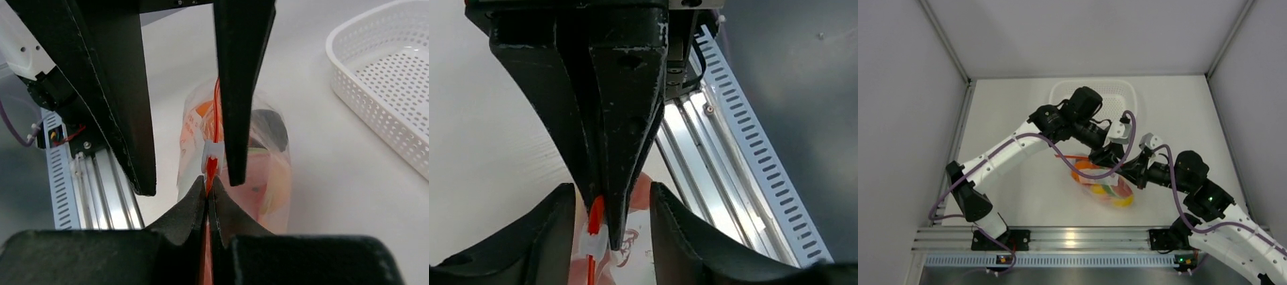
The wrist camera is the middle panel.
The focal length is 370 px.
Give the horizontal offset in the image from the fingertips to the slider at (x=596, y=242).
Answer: 0.6 cm left
